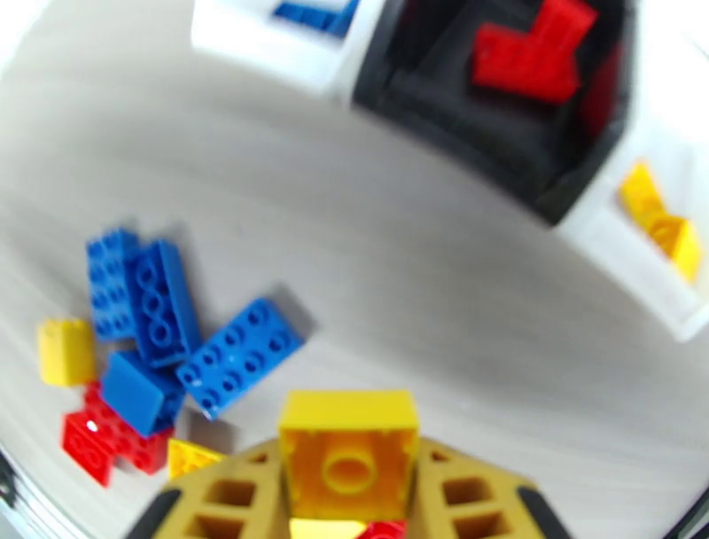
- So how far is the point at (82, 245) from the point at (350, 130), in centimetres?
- 19.6 cm.
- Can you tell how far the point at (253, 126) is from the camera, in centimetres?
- 20.4 cm.
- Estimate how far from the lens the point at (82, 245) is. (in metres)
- 0.205 m.
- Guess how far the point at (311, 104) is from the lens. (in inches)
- 8.0 in.
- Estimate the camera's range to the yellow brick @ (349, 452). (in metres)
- 0.074 m.
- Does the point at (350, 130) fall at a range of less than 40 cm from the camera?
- Yes.
